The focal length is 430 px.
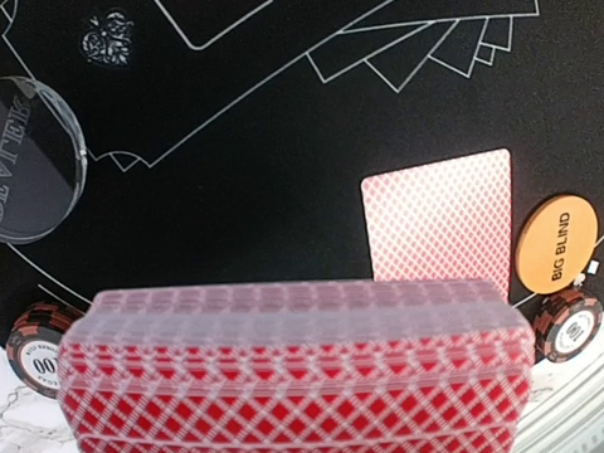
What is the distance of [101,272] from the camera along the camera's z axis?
15.0cm

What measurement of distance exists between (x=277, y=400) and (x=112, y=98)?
119 millimetres

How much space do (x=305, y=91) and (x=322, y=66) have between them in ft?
0.034

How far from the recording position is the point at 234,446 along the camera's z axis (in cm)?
4.9

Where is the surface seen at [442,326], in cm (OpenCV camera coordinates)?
(1.7, 1.2, 5.0)

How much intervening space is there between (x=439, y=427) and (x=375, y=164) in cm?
11.1

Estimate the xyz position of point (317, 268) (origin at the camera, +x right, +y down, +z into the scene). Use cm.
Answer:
(0.6, 1.6, 16.2)

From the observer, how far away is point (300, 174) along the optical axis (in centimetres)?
14.7

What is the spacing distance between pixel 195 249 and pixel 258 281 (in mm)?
27

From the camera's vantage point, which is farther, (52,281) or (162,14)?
(52,281)

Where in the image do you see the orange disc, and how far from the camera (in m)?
[556, 244], 0.170 m

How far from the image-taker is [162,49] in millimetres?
124

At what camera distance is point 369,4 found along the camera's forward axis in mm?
127

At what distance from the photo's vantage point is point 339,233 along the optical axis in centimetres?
15.7

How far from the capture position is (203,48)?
0.414 feet

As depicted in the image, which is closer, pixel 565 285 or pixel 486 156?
pixel 486 156

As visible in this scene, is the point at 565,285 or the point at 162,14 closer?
the point at 162,14

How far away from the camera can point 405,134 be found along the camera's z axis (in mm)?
146
